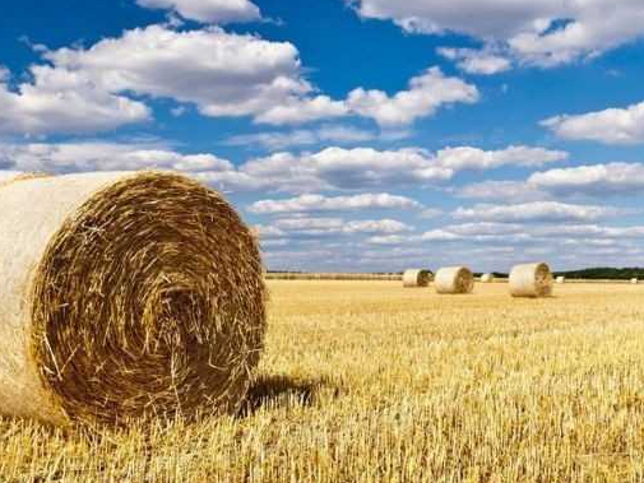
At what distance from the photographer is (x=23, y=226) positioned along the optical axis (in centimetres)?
678

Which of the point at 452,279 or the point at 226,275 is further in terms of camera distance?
the point at 452,279

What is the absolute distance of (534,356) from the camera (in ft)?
34.2

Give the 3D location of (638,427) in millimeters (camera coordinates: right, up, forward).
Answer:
(2528, -1492, 6414)

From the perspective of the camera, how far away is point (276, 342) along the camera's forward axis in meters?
12.3

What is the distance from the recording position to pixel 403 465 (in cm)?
525

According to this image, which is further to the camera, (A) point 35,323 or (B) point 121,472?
(A) point 35,323

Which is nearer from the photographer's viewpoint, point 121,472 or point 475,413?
point 121,472

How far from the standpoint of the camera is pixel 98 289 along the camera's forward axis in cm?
675

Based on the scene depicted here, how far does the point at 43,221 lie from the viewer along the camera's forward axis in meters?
6.70

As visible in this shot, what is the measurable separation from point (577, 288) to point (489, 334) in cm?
3030

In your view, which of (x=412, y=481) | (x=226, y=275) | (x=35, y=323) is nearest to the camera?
(x=412, y=481)

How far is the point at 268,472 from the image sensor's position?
5.08m

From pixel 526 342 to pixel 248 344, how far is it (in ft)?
18.9

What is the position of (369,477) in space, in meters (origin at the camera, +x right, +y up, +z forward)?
(0.28, -1.38, 4.82)

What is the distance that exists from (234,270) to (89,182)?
4.95 ft

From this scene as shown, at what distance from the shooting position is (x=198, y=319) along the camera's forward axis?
7404 millimetres

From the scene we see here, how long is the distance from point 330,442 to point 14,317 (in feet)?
8.60

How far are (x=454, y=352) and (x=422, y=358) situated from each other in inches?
36.1

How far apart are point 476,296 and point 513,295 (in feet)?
5.22

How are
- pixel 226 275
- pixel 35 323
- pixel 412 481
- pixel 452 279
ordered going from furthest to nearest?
pixel 452 279 > pixel 226 275 > pixel 35 323 > pixel 412 481

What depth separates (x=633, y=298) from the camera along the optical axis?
28141 mm

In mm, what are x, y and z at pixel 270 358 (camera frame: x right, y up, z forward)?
(-637, -1483, 10451)
